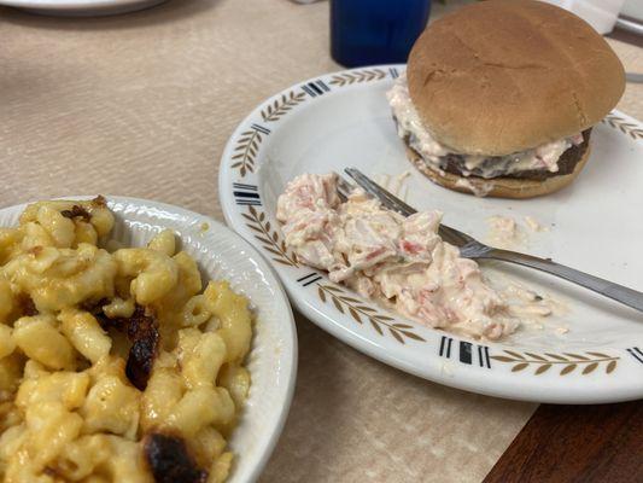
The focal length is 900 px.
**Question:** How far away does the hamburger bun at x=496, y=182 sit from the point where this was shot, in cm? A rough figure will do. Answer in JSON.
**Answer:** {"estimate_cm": 48}

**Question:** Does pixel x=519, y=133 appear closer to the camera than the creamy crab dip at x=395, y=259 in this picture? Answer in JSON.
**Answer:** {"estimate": false}

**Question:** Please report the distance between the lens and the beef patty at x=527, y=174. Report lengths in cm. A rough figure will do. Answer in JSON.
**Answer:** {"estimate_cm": 48}

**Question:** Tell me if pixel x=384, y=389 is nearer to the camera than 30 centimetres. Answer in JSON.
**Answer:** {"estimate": false}

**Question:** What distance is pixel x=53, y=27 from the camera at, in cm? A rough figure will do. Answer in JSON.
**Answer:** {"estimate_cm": 65}

